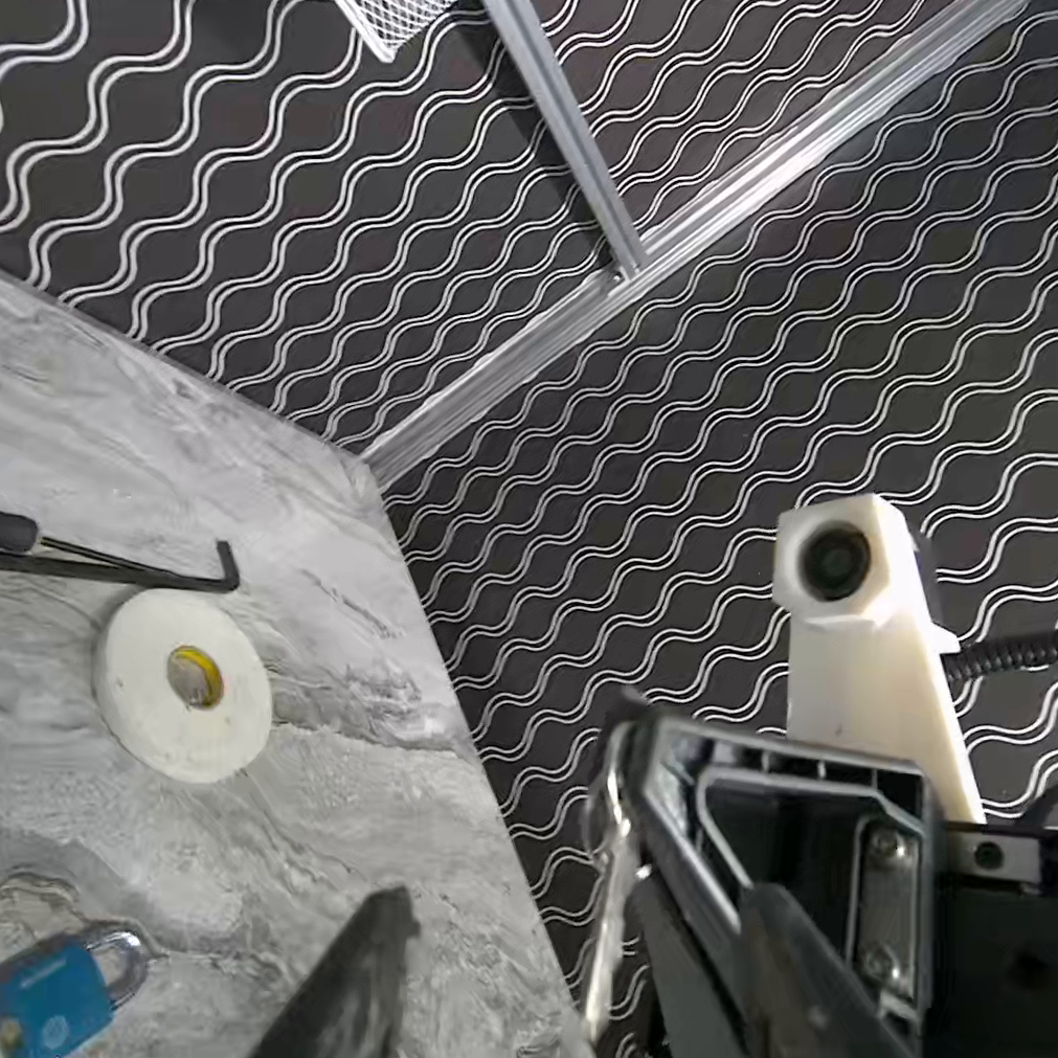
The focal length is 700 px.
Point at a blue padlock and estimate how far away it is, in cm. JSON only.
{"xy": [48, 997], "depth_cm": 28.4}
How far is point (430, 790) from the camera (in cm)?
61.4
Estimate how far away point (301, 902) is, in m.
0.435
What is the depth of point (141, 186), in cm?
52.9
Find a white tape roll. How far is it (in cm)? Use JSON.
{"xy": [181, 679], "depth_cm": 44.3}
